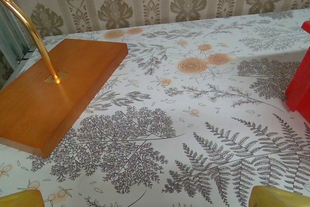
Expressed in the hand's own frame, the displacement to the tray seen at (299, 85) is 150 mm to the right, 18 mm up and 125 mm forward.
